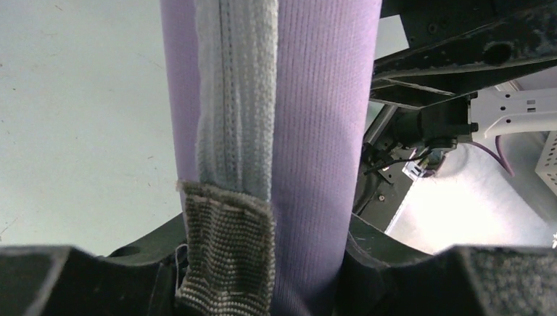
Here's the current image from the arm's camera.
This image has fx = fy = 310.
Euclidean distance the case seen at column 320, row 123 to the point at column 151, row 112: 425 millimetres
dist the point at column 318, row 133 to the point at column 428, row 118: 463 millimetres
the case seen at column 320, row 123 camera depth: 65 millimetres
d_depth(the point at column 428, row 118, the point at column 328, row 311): 387 millimetres
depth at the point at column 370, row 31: 68 millimetres
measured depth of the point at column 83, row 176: 404 millimetres
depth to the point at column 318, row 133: 65 millimetres
